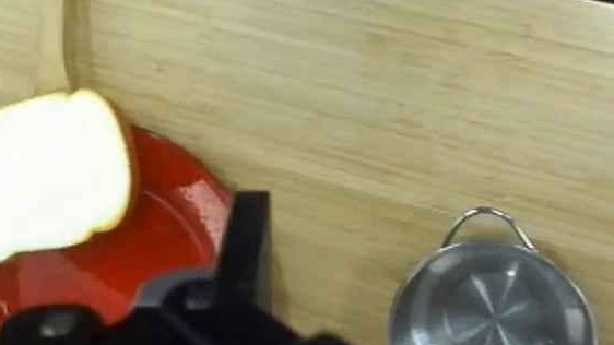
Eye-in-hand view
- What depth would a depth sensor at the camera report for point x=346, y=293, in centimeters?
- ~53.9 centimeters
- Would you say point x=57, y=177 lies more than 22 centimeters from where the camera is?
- yes
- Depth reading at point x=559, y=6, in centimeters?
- ~46.3 centimeters
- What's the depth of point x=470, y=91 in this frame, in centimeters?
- ~48.7 centimeters
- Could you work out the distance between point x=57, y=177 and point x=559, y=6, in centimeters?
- ~33.9 centimeters
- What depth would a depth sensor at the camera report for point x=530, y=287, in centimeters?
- ~46.7 centimeters
